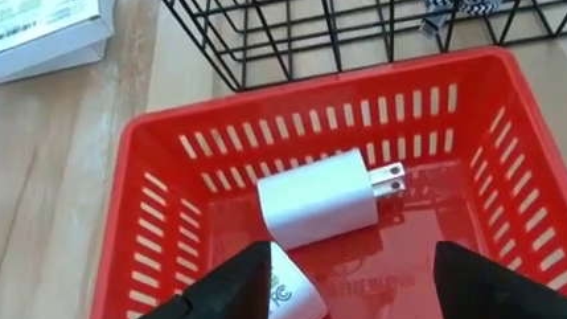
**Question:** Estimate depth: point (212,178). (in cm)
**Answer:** 20.3 centimetres.

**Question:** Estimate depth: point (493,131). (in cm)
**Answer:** 16.1 centimetres.

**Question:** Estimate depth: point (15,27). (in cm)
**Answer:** 28.7 centimetres.

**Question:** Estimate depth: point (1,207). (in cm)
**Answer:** 25.5 centimetres.

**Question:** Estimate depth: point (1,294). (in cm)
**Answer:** 22.1 centimetres.

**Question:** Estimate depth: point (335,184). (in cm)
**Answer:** 16.6 centimetres.

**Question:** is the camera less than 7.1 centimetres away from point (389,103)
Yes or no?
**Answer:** No.

